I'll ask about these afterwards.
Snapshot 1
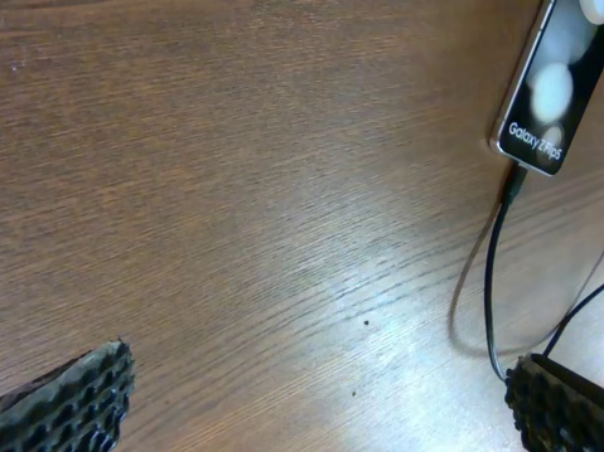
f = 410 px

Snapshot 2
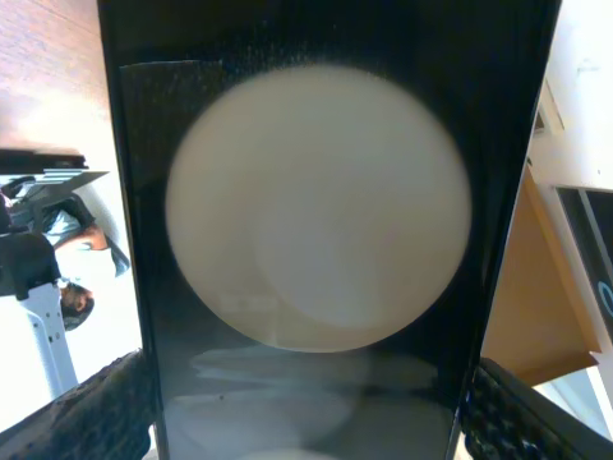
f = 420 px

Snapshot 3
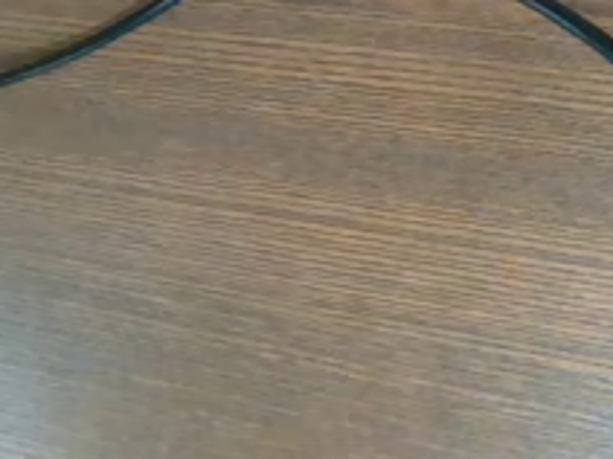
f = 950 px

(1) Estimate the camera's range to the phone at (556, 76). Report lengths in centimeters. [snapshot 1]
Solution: approx. 23.1 cm
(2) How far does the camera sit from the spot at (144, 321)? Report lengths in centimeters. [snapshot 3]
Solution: approx. 31.8 cm
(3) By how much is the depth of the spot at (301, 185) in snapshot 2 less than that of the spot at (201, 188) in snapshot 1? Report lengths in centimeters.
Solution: 9.2 cm
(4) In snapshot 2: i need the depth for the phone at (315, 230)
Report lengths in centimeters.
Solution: approx. 7.8 cm
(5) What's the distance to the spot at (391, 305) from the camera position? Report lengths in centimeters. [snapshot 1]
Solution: approx. 23.8 cm
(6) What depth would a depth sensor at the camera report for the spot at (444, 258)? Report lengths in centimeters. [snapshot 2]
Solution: approx. 8.0 cm
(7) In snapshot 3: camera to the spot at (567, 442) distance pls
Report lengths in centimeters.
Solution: approx. 29.4 cm
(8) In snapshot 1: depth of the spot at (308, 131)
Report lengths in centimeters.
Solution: approx. 18.0 cm
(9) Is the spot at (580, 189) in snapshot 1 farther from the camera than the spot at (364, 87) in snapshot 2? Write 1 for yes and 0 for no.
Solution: 1
